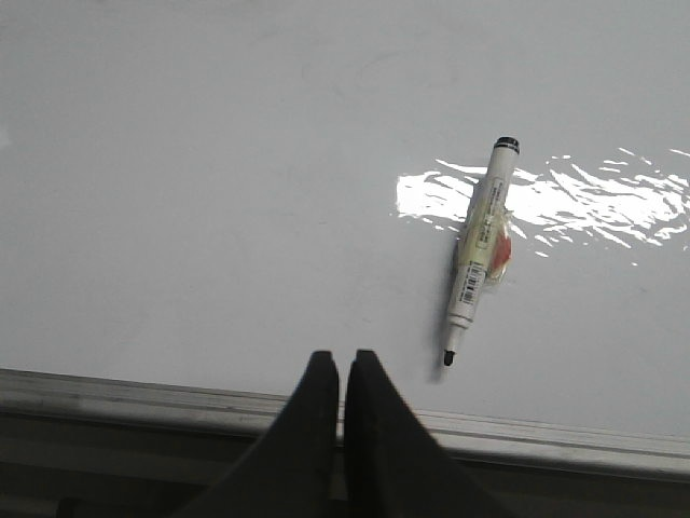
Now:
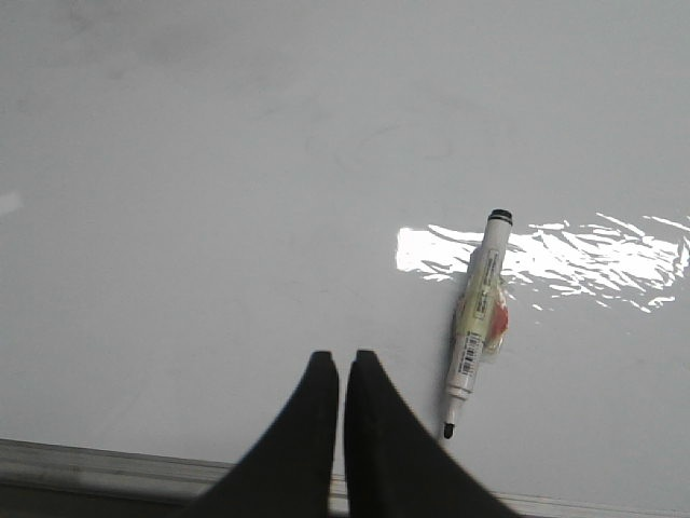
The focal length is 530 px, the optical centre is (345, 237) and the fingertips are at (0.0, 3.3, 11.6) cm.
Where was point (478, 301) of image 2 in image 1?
[481, 231]
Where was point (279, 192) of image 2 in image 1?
[275, 123]
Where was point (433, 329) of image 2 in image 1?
[435, 261]
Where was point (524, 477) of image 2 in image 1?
[523, 402]
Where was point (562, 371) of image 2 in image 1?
[564, 301]
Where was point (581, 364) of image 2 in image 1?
[584, 294]
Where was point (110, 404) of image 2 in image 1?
[108, 334]
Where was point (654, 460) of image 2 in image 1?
[653, 386]
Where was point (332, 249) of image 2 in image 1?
[330, 182]
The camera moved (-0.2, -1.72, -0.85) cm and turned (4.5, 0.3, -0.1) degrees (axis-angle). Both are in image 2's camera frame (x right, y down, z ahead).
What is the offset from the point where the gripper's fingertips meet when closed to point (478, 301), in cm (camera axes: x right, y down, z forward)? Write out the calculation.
Match in image 1: (481, 231)
Lens distortion: small
With the camera's turn undone = (481, 231) rotated by (-4.5, -0.3, 0.1) degrees = (478, 273)
Disparity in y = 273 - 301 = -28 px
Pixels from centre = 273 - 237 = 36 px
Depth = (focal length * move down - pixels from centre * move ahead) / disparity = (530 * (-1.72) - 36 * (-0.85)) / (-28) = (-911.6 - (-30.6)) / (-28) = -881 / (-28) = 31.5 cm
Right of the camera = (x - centre x) * depth / focal length = (478 - 345) * 31.5 / 530 = 7.9 cm
Down from the camera = (y - centre y) * depth / focal length = (301 - 237) * 31.5 / 530 = 3.8 cm
Offset = (right, down, depth) - fingertips = (7.9, 3.8, 31.5) - (0.0, 3.3, 11.6) = (7.9, 0.5, 19.9) cm
Between the fingers? no
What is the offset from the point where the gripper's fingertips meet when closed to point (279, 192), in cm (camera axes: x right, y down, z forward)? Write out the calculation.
Match in image 1: (275, 123)
Lens distortion: small
With the camera's turn undone = (275, 123) rotated by (-4.5, -0.3, 0.1) degrees = (273, 166)
Disparity in y = 166 - 192 = -26 px
Pixels from centre = 166 - 237 = -71 px
Depth = (focal length * move down - pixels from centre * move ahead) / disparity = (530 * (-1.72) - (-71) * (-0.85)) / (-26) = (-911.6 - 60.35) / (-26) = -971.95 / (-26) = 37.4 cm
Right of the camera = (x - centre x) * depth / focal length = (279 - 345) * 37.4 / 530 = -4.7 cm
Down from the camera = (y - centre y) * depth / focal length = (192 - 237) * 37.4 / 530 = -3.2 cm
Offset = (right, down, depth) - fingertips = (-4.7, -3.2, 37.4) - (0.0, 3.3, 11.6) = (-4.7, -6.5, 25.8) cm
Between the fingers? no
